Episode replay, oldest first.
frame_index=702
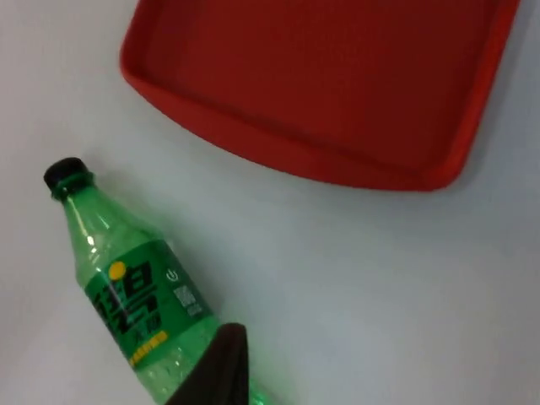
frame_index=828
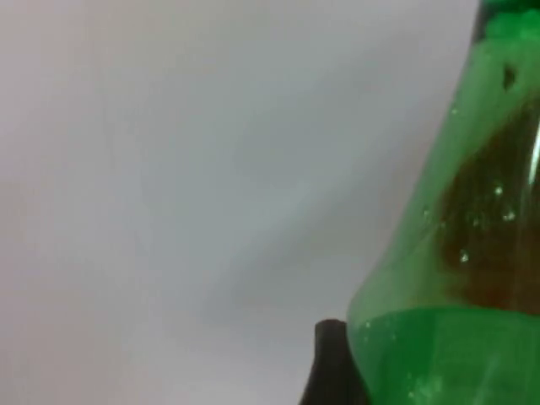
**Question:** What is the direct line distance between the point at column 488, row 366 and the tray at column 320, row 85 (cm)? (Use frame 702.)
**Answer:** 21.8

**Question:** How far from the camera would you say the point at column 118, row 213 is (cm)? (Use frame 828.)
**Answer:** 24.2

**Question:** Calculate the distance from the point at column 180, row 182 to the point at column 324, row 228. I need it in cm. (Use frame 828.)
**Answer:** 7.2

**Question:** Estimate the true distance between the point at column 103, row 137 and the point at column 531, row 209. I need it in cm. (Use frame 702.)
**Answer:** 30.7

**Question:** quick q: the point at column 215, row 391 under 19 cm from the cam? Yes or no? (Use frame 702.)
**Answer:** Yes.

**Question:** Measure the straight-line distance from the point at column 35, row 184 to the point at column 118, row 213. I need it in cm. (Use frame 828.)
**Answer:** 3.9

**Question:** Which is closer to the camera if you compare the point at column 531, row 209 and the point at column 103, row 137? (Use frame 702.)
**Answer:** point at column 531, row 209

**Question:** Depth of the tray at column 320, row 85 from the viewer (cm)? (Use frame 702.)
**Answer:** 36.7

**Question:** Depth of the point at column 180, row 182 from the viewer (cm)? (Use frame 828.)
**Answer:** 24.4

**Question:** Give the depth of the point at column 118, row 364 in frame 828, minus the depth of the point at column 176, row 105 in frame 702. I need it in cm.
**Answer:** -13.5

